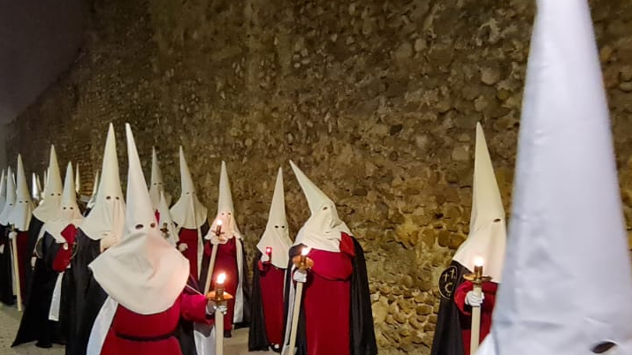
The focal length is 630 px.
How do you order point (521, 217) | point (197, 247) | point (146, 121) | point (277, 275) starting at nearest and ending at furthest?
1. point (521, 217)
2. point (277, 275)
3. point (197, 247)
4. point (146, 121)

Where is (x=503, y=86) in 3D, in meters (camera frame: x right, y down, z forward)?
(1.63, -0.79, 5.92)

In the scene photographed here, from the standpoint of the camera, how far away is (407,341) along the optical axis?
6938 mm

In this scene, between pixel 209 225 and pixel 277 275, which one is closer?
pixel 277 275

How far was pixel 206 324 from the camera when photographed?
4209mm

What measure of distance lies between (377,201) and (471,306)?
2689 mm

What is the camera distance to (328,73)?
26.5 ft

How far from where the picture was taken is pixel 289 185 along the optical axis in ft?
29.1

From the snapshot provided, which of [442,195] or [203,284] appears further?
[203,284]

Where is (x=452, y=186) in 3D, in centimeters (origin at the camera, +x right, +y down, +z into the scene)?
(132, 12, 641)

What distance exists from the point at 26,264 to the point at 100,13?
30.8ft

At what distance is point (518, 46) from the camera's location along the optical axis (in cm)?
583

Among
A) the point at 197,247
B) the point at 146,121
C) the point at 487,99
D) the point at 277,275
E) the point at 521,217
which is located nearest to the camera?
the point at 521,217

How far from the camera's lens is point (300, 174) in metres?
6.58

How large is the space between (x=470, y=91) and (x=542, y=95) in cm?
493

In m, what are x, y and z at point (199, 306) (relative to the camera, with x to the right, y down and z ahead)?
(-0.76, 0.84, 3.93)

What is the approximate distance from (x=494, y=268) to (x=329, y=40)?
4146 millimetres

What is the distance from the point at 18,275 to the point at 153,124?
514 centimetres

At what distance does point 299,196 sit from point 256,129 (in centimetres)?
165

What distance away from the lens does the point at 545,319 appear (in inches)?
52.7

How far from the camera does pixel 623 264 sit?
1363 millimetres

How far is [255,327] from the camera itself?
737cm
